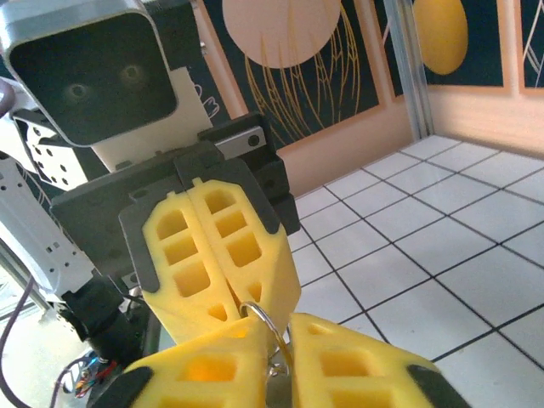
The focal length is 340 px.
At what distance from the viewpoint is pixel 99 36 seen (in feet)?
0.33

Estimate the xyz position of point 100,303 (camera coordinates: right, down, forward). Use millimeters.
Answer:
(-246, 139, 480)

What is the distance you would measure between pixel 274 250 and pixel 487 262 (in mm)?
415

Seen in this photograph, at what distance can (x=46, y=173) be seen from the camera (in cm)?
25.4

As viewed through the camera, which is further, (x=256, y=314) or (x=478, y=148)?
(x=478, y=148)

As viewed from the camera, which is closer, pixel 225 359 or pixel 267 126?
pixel 225 359

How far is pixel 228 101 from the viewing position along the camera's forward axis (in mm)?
747

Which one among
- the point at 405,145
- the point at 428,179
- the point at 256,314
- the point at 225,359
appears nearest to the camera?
the point at 225,359

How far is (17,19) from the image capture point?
95 millimetres

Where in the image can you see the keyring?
[265, 321]

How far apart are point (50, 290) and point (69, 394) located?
0.598 feet

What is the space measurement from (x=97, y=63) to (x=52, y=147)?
0.530 feet

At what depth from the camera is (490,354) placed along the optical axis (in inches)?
12.79

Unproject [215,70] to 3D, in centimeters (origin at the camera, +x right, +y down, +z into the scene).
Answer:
(-12.1, -29.6, 72.0)

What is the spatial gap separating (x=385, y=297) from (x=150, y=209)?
38.2 centimetres

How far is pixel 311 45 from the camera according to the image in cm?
74.5

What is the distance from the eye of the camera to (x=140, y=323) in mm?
569

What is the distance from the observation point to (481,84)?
2.110 ft
